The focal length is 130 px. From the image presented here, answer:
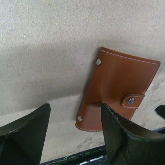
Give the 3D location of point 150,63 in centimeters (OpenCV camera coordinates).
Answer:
(7.7, -2.1, 15.0)

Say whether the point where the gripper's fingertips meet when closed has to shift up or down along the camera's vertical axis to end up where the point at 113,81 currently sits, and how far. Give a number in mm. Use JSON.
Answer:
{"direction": "up", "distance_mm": 27}

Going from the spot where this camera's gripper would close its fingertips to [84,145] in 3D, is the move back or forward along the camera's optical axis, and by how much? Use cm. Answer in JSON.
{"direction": "forward", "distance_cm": 6.5}

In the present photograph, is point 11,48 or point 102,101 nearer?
point 11,48

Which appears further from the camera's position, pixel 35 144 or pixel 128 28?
pixel 128 28

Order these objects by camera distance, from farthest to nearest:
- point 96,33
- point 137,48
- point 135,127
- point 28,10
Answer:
point 137,48 > point 96,33 > point 28,10 > point 135,127

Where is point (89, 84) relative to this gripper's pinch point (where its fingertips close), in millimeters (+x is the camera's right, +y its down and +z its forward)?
(16, -24, 5)

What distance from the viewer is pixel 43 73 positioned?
0.136 meters

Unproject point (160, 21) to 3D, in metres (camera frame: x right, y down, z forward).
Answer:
(0.089, -0.070, 0.151)

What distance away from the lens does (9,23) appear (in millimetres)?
108

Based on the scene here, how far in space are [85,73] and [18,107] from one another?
8.2 centimetres

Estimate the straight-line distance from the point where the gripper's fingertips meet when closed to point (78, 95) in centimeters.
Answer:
1.8

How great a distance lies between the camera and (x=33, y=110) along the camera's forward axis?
15.2cm

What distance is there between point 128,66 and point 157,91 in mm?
101

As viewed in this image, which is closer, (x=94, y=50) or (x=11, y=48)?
(x=11, y=48)

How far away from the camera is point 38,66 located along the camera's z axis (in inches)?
5.16

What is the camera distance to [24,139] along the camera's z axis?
0.078 m

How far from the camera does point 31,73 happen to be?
13.2 cm

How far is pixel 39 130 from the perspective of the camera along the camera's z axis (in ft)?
0.347

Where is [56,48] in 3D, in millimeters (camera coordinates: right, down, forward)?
(-25, -33, 129)

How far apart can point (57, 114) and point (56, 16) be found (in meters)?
0.110

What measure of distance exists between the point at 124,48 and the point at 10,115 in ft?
0.484

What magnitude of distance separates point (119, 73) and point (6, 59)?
0.364 feet

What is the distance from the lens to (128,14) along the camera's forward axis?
13.6 centimetres

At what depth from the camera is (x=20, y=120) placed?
9.2 cm

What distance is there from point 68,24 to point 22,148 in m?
0.104

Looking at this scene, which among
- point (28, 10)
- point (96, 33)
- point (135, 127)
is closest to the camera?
point (135, 127)
